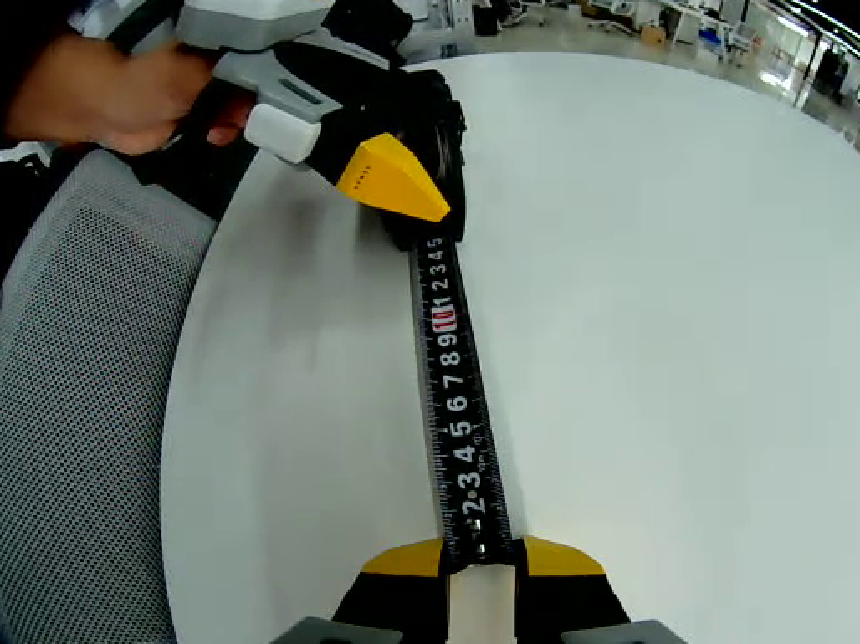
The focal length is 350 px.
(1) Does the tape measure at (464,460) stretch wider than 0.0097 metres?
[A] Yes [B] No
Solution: A
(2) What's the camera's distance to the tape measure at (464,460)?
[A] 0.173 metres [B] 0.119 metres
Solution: B
